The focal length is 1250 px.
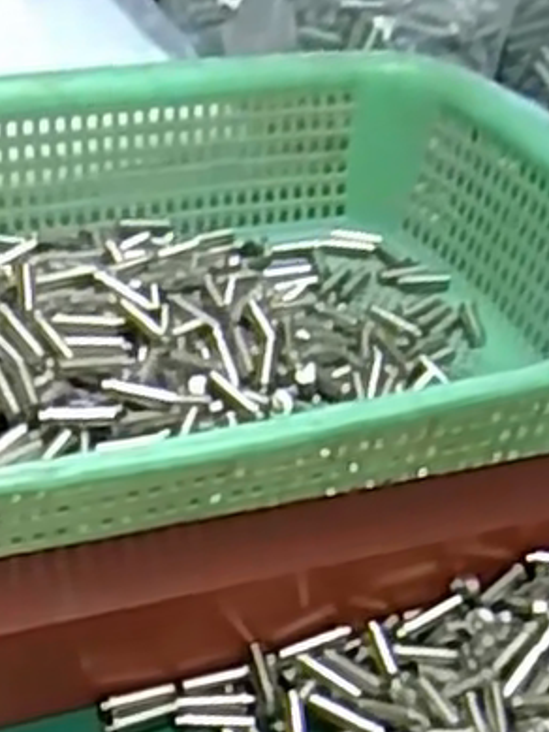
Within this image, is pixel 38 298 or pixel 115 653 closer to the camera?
pixel 115 653

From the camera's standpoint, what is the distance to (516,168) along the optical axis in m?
0.48

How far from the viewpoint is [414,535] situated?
13.67 inches

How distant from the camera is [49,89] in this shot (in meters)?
0.47

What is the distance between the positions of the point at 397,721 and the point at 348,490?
0.07 m

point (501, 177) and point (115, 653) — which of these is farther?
point (501, 177)

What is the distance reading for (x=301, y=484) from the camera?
0.35 metres

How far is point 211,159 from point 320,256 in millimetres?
58

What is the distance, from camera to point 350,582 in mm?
360

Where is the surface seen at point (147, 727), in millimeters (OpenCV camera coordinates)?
(-34, 97, 326)

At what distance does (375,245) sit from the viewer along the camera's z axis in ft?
1.72

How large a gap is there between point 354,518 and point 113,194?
0.21 metres

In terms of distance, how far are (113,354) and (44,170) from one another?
134 millimetres

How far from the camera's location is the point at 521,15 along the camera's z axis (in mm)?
610

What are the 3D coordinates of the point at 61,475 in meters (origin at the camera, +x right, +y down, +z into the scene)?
(-0.050, 0.026, 0.291)

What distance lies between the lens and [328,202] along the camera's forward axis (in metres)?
0.54

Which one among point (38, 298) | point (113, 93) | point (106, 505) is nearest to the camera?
point (106, 505)

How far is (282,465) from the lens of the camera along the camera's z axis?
34.1 centimetres

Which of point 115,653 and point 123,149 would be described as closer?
point 115,653

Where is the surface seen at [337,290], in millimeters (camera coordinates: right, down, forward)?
(24, -29, 495)

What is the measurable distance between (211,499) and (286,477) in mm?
22

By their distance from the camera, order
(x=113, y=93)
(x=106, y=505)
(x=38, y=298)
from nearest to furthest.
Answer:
(x=106, y=505)
(x=38, y=298)
(x=113, y=93)

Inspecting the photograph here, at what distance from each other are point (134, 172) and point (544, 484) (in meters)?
0.22
